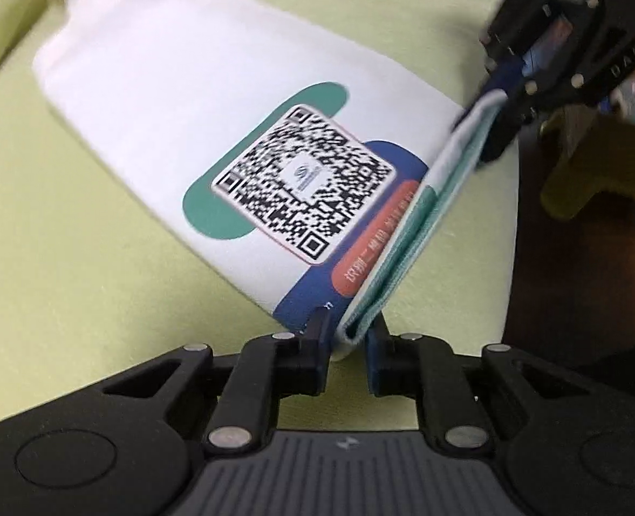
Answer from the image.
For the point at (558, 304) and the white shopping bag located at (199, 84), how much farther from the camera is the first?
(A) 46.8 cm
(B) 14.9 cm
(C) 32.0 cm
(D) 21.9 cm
C
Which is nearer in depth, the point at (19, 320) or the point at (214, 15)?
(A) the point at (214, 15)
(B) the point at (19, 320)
B
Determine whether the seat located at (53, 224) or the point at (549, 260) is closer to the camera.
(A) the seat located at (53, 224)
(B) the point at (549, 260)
A
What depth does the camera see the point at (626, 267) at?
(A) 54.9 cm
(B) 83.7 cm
A
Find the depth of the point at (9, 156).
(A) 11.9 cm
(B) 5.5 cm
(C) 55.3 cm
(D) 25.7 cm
D
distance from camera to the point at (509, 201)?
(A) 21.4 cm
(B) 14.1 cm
A
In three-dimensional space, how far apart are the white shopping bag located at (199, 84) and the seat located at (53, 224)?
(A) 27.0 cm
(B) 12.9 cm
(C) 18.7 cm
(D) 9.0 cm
B
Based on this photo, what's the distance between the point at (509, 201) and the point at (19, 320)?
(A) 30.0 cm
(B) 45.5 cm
A
